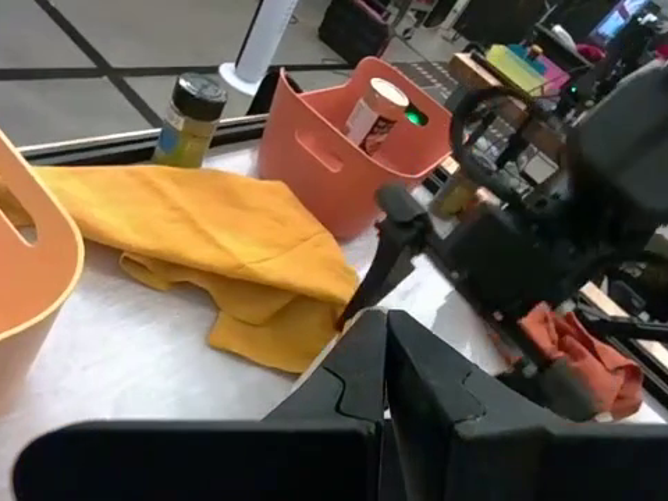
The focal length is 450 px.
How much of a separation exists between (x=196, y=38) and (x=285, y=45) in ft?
2.631

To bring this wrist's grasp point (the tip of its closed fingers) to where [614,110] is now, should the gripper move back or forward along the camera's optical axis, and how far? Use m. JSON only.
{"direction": "forward", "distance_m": 0.090}

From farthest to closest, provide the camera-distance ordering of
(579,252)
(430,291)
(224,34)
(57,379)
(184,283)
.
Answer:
(224,34) → (430,291) → (184,283) → (57,379) → (579,252)

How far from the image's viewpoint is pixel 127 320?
33.5 centimetres

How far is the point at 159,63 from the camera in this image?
2.355m

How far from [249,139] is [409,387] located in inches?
21.08

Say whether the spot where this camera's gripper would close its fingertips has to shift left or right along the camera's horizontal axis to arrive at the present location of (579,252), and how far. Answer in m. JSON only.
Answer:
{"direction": "right", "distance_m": 0.122}

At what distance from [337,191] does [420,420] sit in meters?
0.405

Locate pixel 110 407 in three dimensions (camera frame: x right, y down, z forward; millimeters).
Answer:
(-143, 100, 290)

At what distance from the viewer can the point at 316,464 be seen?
0.034 m

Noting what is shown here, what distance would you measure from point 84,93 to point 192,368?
1.967 m

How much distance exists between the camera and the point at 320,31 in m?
3.774

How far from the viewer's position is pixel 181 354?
338 mm

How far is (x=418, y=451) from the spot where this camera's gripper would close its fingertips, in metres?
0.037

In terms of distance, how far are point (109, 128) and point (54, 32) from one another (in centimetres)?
69.7

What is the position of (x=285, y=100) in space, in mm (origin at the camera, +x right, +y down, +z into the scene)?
(-48, -150, 456)

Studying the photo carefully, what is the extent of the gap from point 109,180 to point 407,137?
42.8cm

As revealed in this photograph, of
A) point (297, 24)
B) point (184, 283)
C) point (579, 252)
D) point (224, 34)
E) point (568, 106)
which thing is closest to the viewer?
point (579, 252)

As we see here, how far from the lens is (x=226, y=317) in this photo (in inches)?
14.71

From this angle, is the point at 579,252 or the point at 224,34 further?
the point at 224,34

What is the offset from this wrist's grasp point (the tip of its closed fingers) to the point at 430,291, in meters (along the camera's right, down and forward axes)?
(0.104, 0.030, 0.434)

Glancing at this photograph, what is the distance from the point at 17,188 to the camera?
0.230 metres

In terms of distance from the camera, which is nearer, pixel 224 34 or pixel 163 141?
pixel 163 141

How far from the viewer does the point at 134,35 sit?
2428 millimetres

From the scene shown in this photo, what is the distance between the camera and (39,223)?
228mm

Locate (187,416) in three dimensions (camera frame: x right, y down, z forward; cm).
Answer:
(-10.0, 11.4, 30.8)

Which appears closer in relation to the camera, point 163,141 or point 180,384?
point 180,384
